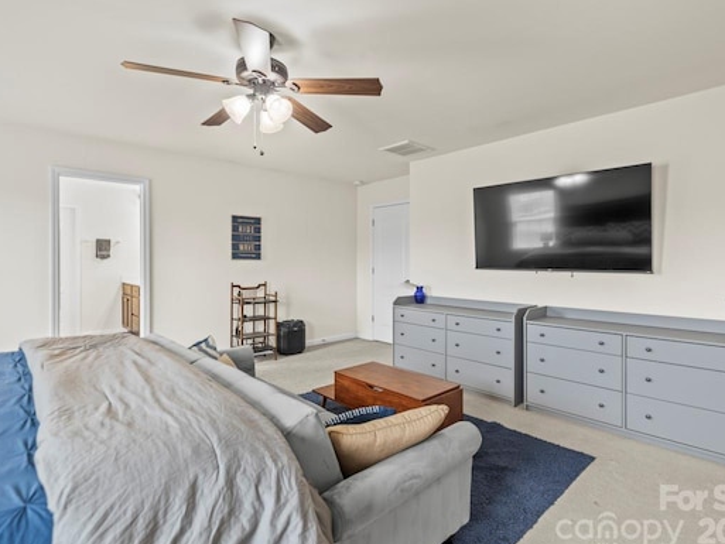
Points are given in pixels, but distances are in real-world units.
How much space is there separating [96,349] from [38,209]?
233 centimetres

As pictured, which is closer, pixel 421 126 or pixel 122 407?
pixel 122 407

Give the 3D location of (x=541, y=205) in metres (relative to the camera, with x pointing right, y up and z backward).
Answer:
(1.65, 0.62, -3.69)

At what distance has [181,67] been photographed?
2.52m

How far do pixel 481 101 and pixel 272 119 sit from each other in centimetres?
171

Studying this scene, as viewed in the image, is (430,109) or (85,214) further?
(85,214)

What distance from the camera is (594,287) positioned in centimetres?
355

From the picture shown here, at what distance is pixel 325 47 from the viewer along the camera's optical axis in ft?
7.64

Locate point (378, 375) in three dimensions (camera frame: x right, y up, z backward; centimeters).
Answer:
(12, -80, -310)

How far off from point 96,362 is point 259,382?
0.94 m

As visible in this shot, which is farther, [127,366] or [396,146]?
[396,146]

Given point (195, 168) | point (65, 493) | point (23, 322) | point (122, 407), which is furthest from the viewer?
point (195, 168)

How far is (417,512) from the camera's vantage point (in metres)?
1.56

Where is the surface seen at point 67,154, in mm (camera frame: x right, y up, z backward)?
(-2917, 1160, -3828)

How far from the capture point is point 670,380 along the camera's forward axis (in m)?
2.78

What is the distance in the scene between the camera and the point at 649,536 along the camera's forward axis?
76.9 inches

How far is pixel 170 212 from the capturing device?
452 centimetres

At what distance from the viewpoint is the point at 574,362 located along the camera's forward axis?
3221 mm

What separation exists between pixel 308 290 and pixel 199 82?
3.54m

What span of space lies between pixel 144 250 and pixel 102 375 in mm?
2983

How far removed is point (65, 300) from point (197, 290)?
3232mm

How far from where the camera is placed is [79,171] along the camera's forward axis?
3895 millimetres

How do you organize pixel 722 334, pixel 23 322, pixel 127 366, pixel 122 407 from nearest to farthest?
pixel 122 407, pixel 127 366, pixel 722 334, pixel 23 322
